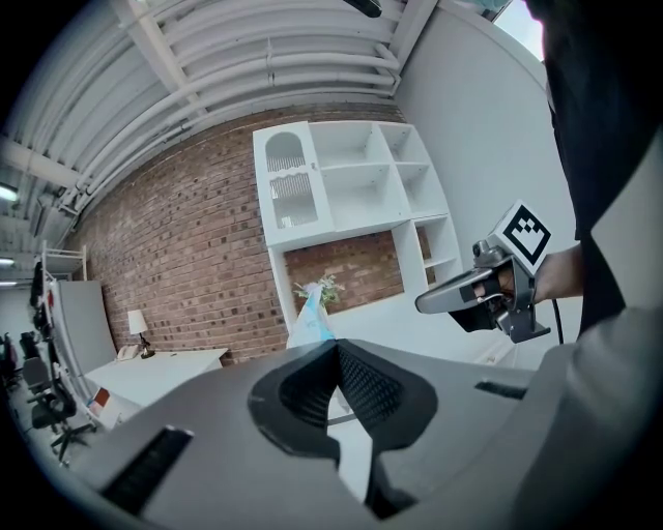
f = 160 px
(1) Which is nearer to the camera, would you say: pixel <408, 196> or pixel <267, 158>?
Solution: Pixel <267, 158>
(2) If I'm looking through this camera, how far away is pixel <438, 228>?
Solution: 87.7 centimetres
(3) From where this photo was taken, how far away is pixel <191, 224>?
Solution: 88.4 centimetres
